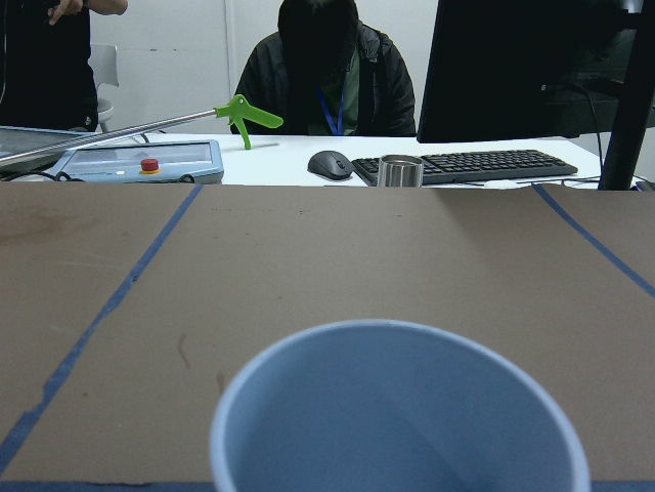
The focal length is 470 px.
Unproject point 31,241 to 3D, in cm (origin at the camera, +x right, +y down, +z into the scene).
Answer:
(-26.5, -0.3, 42.0)

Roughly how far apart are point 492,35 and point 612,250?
0.307m

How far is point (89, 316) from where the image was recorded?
320 mm

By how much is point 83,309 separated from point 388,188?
35.6 cm

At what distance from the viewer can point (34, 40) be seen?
1.395m

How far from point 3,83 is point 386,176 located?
135.8cm

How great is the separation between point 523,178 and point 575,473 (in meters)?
0.910

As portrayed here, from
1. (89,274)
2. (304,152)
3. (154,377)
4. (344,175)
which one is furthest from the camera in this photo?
(304,152)

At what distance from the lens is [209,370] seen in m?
0.275

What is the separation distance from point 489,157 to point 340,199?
0.593m

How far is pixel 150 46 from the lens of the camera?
2.270 metres

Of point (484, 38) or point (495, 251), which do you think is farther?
point (484, 38)

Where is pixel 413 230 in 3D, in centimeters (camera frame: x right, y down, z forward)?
(8.3, -1.4, 46.1)

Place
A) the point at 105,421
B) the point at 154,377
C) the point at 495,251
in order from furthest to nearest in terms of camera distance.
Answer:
the point at 495,251
the point at 154,377
the point at 105,421

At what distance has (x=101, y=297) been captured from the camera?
341mm

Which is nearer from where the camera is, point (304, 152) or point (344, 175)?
point (344, 175)

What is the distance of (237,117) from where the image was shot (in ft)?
3.484

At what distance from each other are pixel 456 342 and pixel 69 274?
32.6cm

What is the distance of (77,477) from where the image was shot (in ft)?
0.690

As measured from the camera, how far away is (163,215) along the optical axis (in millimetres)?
478

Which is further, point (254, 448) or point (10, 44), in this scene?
point (10, 44)

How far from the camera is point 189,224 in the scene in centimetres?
45.9

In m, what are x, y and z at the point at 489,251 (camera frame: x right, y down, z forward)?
(0.143, 0.006, 0.421)
